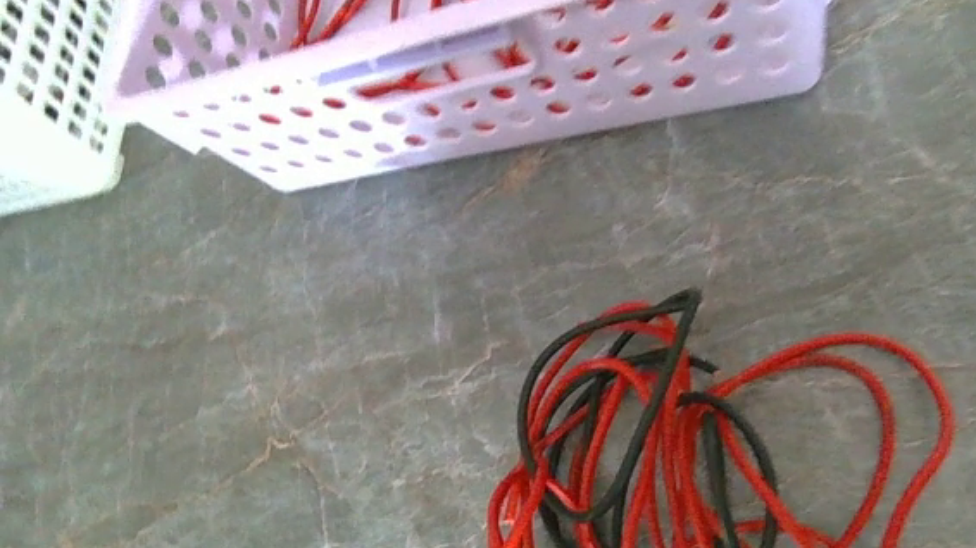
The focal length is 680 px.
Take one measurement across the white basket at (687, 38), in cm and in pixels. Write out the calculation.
Actual size ≈ 24.9 cm
Opposite edges: (114, 76), (818, 76)
Size in the image = 818 − 114 = 704 px
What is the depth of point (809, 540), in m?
0.192
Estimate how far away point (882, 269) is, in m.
0.209
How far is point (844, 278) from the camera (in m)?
0.212
